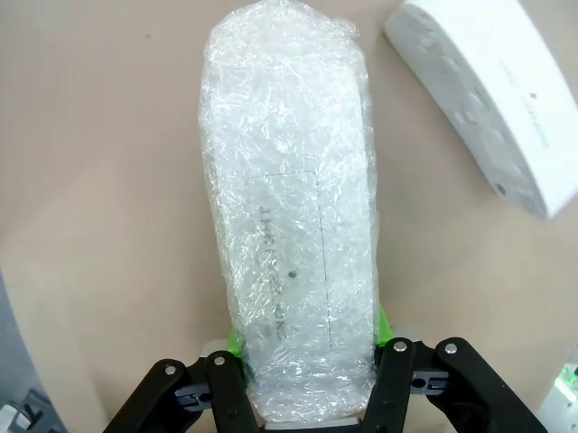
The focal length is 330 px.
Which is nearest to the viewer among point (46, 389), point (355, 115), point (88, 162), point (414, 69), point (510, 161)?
point (355, 115)

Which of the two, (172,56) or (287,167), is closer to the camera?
(287,167)

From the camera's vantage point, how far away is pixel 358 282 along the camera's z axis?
103mm

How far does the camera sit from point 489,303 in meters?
0.220

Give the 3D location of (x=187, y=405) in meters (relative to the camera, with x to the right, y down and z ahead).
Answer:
(-0.034, 0.062, 0.094)

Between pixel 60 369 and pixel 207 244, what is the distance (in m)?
0.237

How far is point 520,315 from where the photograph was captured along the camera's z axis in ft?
0.733

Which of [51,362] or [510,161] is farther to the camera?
[51,362]

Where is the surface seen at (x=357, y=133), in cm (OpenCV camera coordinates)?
(2.0, -2.6, 9.3)

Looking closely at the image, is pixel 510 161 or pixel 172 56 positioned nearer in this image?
pixel 510 161

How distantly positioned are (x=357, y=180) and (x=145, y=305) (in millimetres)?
198

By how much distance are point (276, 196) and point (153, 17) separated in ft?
0.536

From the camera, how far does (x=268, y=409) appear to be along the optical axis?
11.5 centimetres

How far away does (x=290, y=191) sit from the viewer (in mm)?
96

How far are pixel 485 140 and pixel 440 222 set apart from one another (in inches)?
2.69

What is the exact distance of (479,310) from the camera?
0.222 metres

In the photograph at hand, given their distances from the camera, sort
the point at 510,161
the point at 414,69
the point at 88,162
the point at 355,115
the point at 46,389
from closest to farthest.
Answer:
the point at 355,115 < the point at 510,161 < the point at 414,69 < the point at 88,162 < the point at 46,389

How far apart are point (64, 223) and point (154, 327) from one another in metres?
0.107

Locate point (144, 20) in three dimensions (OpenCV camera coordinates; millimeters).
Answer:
(-92, -129, 167)

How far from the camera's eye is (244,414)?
7.8 centimetres

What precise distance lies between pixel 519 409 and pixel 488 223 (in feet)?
0.544

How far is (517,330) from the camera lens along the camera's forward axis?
0.229 metres

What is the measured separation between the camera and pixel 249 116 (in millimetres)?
91
